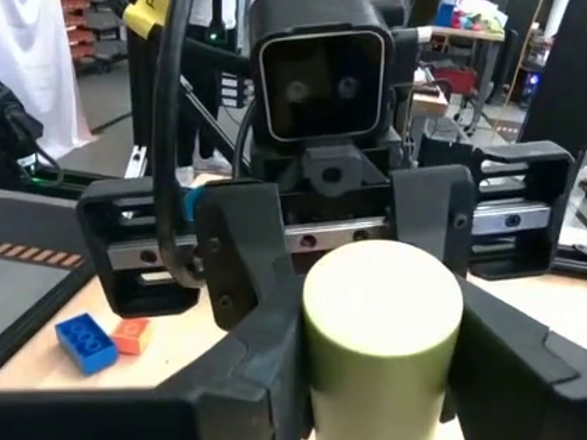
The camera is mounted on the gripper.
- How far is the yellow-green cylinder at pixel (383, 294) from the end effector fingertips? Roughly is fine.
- I'd put it at 3 cm.
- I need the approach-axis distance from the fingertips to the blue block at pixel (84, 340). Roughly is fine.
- 27 cm.
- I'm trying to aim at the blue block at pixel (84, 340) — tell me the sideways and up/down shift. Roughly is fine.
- Translate 24 cm left and 20 cm down.
